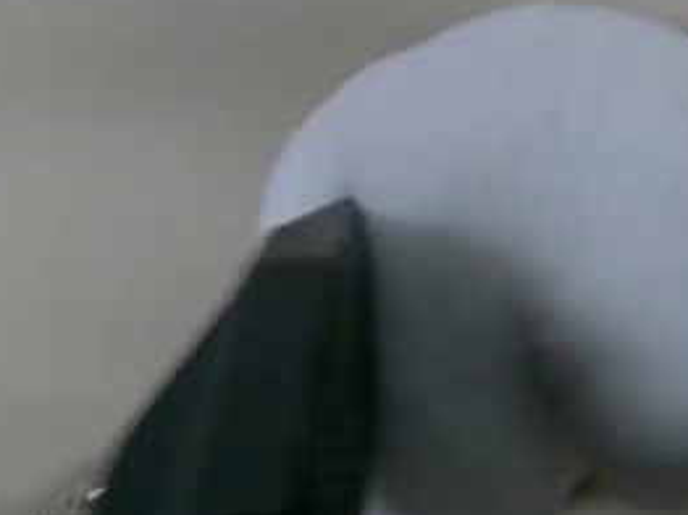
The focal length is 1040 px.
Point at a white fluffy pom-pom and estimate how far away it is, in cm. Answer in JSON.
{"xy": [550, 211], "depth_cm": 8.5}
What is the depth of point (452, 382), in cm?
8.6
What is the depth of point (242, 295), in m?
0.074
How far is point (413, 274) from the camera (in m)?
0.087
